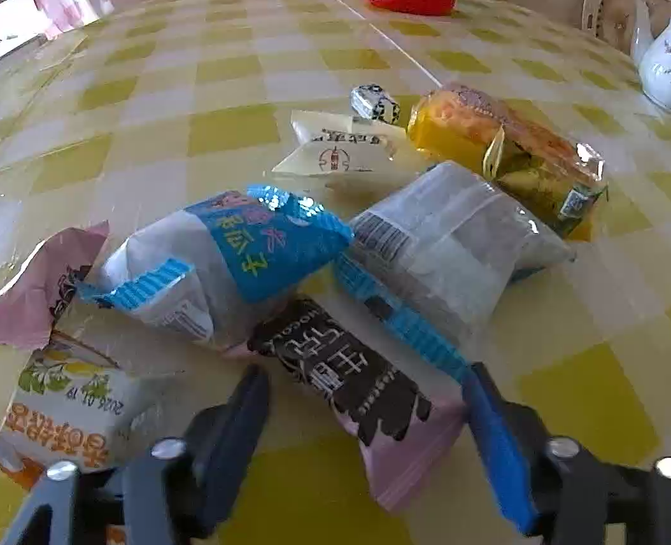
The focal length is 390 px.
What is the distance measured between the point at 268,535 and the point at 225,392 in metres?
0.050

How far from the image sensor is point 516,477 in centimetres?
6.7

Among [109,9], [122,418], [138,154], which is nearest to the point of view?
[122,418]

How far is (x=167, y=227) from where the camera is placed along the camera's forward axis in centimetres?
11.8

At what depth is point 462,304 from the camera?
4.77 inches

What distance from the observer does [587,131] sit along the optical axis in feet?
0.901

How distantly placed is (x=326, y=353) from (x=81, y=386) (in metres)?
0.077

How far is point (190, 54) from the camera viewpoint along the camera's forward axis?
1.076 ft

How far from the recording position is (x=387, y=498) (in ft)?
0.299

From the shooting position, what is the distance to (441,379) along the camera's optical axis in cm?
13.2

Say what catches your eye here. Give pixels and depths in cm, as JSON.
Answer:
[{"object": "yellow-checked table", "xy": [306, 544], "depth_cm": 9.7}, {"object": "pink wrapper", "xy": [45, 289], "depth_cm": 11.6}, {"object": "orange cake packet", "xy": [503, 149], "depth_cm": 15.7}, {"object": "white packet", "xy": [338, 152], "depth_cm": 16.3}, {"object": "grey packet", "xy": [452, 244], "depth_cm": 12.8}]

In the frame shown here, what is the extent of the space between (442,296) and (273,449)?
0.073 meters

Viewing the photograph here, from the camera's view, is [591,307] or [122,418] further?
[591,307]

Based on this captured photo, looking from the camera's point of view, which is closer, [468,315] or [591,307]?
[468,315]

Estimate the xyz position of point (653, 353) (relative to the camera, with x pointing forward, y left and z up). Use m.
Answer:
(0.139, -0.150, -0.039)

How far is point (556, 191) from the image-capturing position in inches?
5.88

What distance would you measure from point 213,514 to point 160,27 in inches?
21.68

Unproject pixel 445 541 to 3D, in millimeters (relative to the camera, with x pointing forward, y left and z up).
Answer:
(97, -32, -83)
